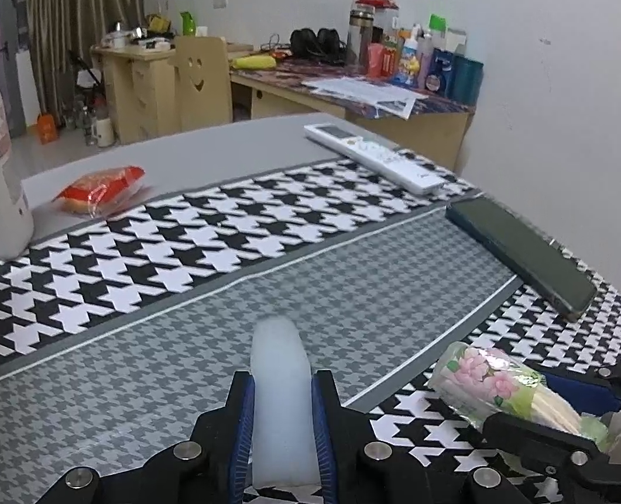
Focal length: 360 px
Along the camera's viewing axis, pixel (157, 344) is 17.4 cm out.
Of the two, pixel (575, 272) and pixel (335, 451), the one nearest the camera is pixel (335, 451).
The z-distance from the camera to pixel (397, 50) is 96.4 cm.
